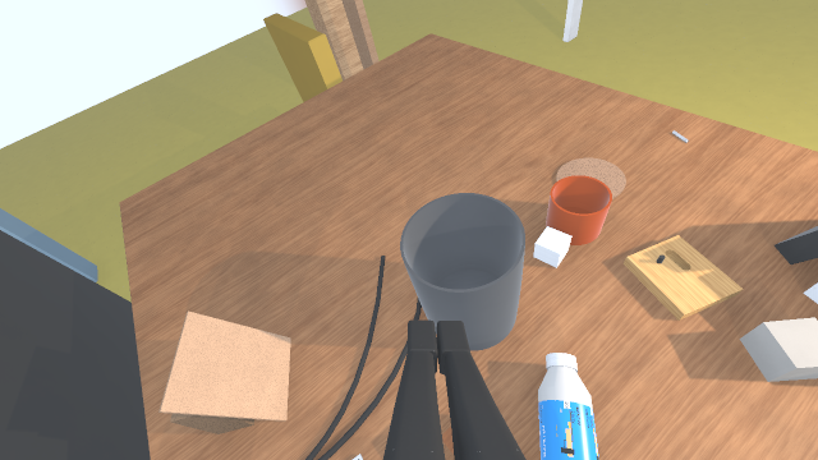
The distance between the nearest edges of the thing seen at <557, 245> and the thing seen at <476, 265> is 56mm.
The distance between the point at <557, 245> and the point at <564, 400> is 191mm.
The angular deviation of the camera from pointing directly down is 41°.
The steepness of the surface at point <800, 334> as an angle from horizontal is 0°.
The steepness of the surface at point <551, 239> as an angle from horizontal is 0°.
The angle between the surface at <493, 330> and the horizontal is 89°.
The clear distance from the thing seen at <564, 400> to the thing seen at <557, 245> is 129mm.
